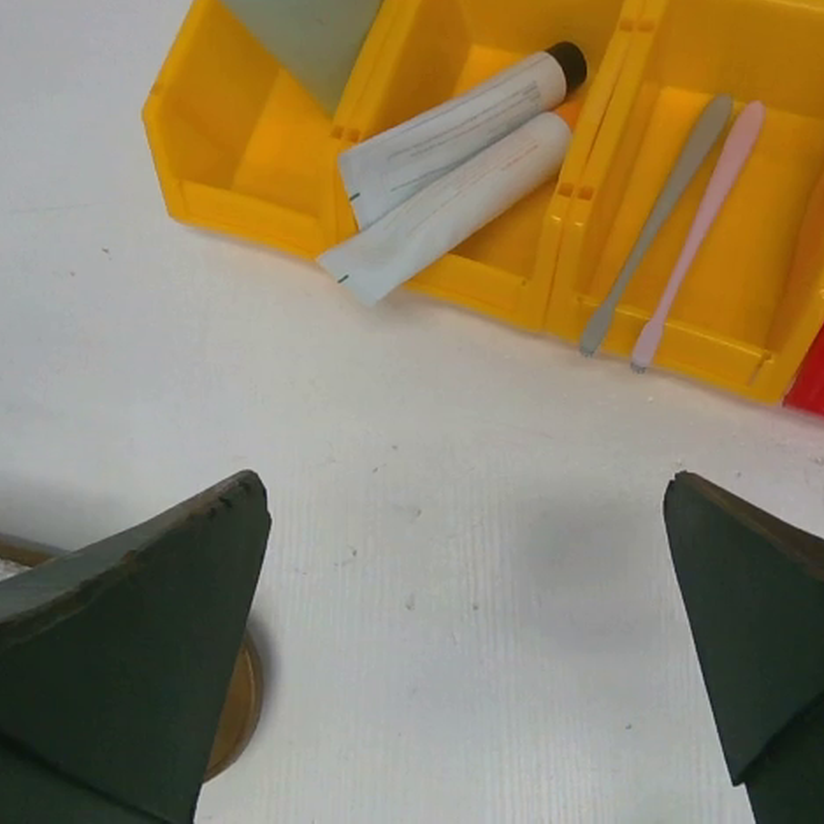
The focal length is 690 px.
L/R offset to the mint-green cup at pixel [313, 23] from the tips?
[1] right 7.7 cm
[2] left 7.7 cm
[2]
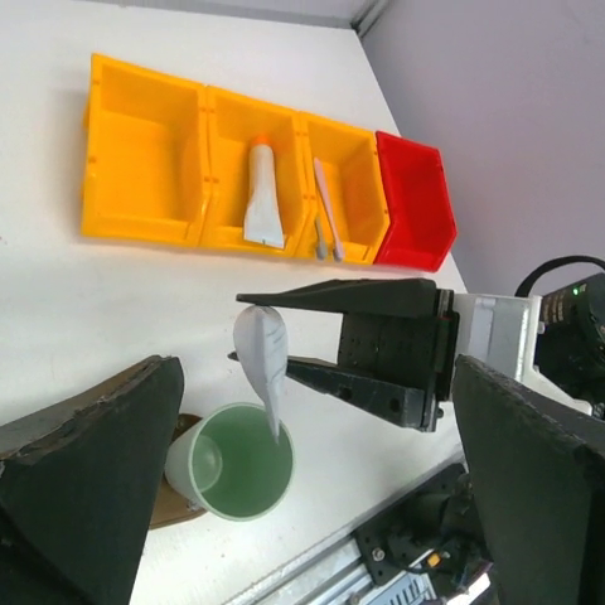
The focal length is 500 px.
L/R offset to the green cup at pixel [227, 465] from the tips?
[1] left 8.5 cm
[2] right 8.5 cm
[1]
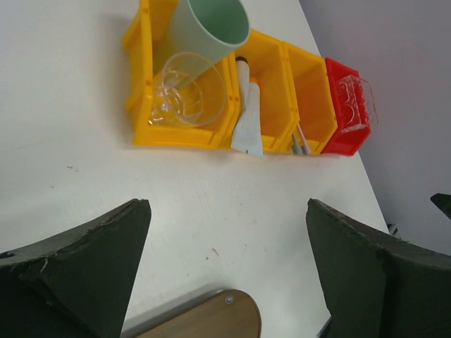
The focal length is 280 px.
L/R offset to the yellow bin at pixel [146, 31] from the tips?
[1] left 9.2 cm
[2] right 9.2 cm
[1]
